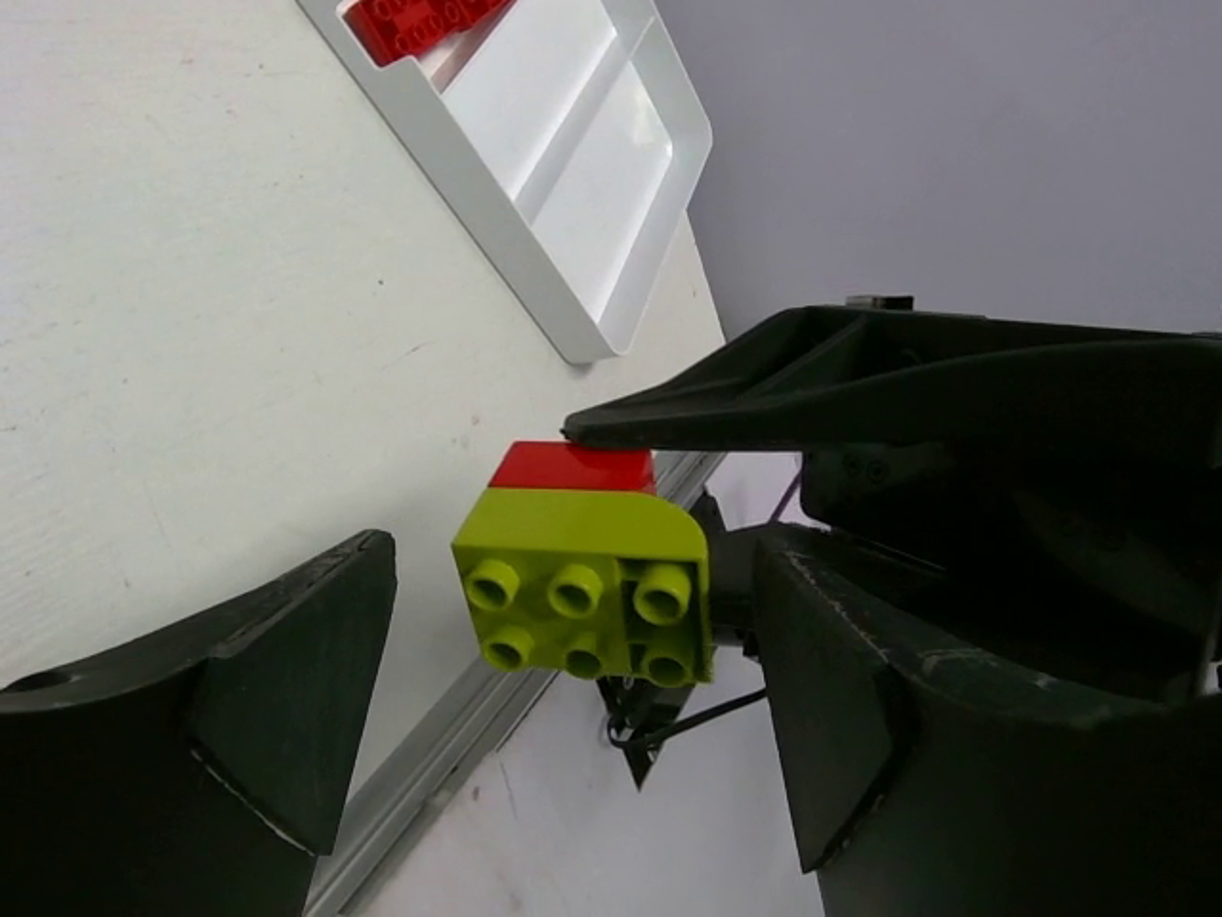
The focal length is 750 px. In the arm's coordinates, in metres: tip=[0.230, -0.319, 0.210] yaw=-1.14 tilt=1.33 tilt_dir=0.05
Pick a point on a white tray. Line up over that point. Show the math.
White tray: pixel (554, 119)
Where the gripper would land: (569, 550)
Gap right in the picture ≈ 0.212 m
Gap up in the picture ≈ 0.313 m
Picture right, in the arm's axes = (cos(yaw), sin(yaw)) = (cos(-1.14), sin(-1.14)) = (0.418, -0.909)
Picture up, in the arm's axes = (-sin(yaw), cos(yaw)) = (0.909, 0.418)
Move = gap right × picture right + gap up × picture up = 0.212 × (0.418, -0.909) + 0.313 × (0.909, 0.418) = (0.373, -0.062) m
New position = tip + move = (0.230, -0.319) + (0.373, -0.062) = (0.603, -0.381) m
Length of the move = √(0.373² + (-0.062)²) = 0.378 m
Lined up before moving (within 0.02 m)? 0.378 ≥ 0.02, so no
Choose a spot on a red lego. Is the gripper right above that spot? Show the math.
Red lego: pixel (558, 467)
Where the gripper would land: (569, 550)
Gap right in the picture ≈ 0.001 m
Gap up in the picture ≈ 0.017 m
Picture right, in the arm's axes = (cos(yaw), sin(yaw)) = (cos(-1.14), sin(-1.14)) = (0.418, -0.909)
Picture up, in the arm's axes = (-sin(yaw), cos(yaw)) = (0.909, 0.418)
Move = gap right × picture right + gap up × picture up = 0.001 × (0.418, -0.909) + 0.017 × (0.909, 0.418) = (0.016, 0.006) m
New position = tip + move = (0.230, -0.319) + (0.016, 0.006) = (0.246, -0.313) m
Length of the move = √(0.016² + 0.006²) = 0.017 m
Lined up (within 0.02 m)? 0.017 < 0.02, so yes
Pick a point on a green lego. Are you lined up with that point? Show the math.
Green lego: pixel (583, 581)
Where the gripper would land: (569, 550)
Gap right in the picture ≈ -0.013 m
Gap up in the picture ≈ -0.008 m
Picture right, in the arm's axes = (cos(yaw), sin(yaw)) = (cos(-1.14), sin(-1.14)) = (0.418, -0.909)
Picture up, in the arm's axes = (-sin(yaw), cos(yaw)) = (0.909, 0.418)
Move = gap right × picture right + gap up × picture up = -0.013 × (0.418, -0.909) + (-0.008) × (0.909, 0.418) = (-0.013, 0.008) m
New position = tip + move = (0.230, -0.319) + (-0.013, 0.008) = (0.217, -0.311) m
Length of the move = √((-0.013)² + 0.008²) = 0.015 m
Lined up (within 0.02 m)? 0.015 < 0.02, so yes
